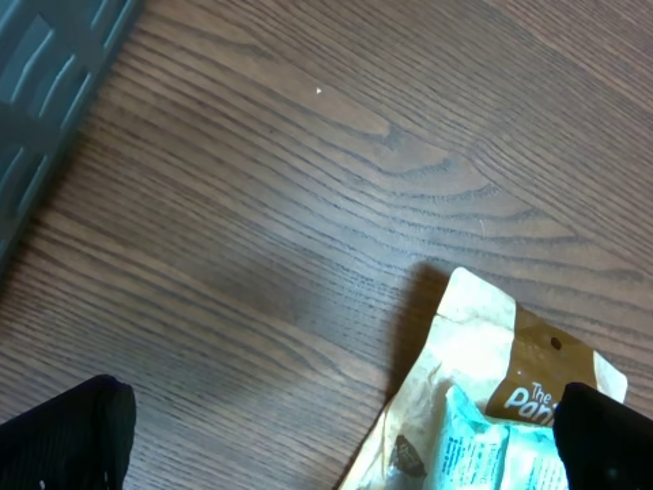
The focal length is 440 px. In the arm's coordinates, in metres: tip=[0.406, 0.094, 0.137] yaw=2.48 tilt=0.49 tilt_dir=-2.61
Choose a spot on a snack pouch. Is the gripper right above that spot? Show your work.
Snack pouch: pixel (494, 353)
Spot straight below the gripper: (286, 306)
Gap right in the image: about 0.100 m
Gap up in the image: about -0.019 m
Image right, in the arm's axes = (cos(yaw), sin(yaw)) = (cos(2.48), sin(2.48)) = (-0.789, 0.614)
Image up, in the arm's axes = (-sin(yaw), cos(yaw)) = (-0.614, -0.789)
Move = gap right * image right + gap up * image up = 0.100 * (-0.789, 0.614) + (-0.019) * (-0.614, -0.789) = (-0.067, 0.076) m
New position = tip + move = (0.406, 0.094) + (-0.067, 0.076) = (0.339, 0.170) m
Length of the move = sqrt((-0.067)^2 + 0.076^2) = 0.101 m
Lined up (within 0.02 m)? 0.101 >= 0.02, so no
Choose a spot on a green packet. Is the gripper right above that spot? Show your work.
Green packet: pixel (494, 456)
Spot straight below the gripper: (286, 306)
Gap right in the image: about 0.089 m
Gap up in the image: about -0.060 m
Image right, in the arm's axes = (cos(yaw), sin(yaw)) = (cos(2.48), sin(2.48)) = (-0.789, 0.614)
Image up, in the arm's axes = (-sin(yaw), cos(yaw)) = (-0.614, -0.789)
Move = gap right * image right + gap up * image up = 0.089 * (-0.789, 0.614) + (-0.060) * (-0.614, -0.789) = (-0.033, 0.102) m
New position = tip + move = (0.406, 0.094) + (-0.033, 0.102) = (0.373, 0.196) m
Length of the move = sqrt((-0.033)^2 + 0.102^2) = 0.107 m
Lined up (within 0.02 m)? 0.107 >= 0.02, so no
